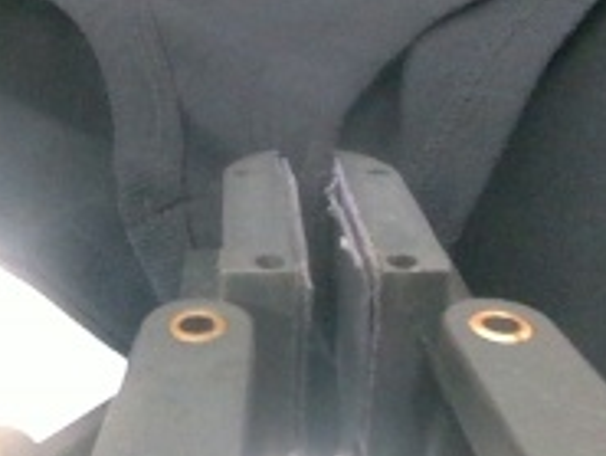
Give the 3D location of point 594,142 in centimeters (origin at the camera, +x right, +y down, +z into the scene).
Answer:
(7.2, -2.2, 18.4)

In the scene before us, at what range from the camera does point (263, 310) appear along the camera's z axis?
0.259 feet

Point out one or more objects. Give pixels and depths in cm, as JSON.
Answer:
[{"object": "curved collar hem", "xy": [155, 103], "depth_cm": 18.3}, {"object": "fabric", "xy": [565, 70], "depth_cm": 19.6}]

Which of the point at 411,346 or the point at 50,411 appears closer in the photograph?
the point at 411,346

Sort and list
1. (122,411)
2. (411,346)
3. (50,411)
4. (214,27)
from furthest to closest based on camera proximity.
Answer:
(214,27) > (50,411) > (411,346) > (122,411)

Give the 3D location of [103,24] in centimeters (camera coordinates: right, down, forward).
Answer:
(-5.6, -5.7, 19.2)

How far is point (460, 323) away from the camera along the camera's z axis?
0.07 metres

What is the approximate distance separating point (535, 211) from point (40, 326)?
0.13 meters

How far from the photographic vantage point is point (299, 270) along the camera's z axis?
80mm

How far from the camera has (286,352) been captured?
79 mm

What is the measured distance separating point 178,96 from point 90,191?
3.4cm

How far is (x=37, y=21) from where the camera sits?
0.709 feet

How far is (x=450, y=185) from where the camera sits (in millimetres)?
175

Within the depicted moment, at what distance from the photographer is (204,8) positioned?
0.21 metres

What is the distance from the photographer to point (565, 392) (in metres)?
0.07

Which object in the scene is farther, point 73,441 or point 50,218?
point 50,218

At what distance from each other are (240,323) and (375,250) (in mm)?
20

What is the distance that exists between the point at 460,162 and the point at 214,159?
61mm
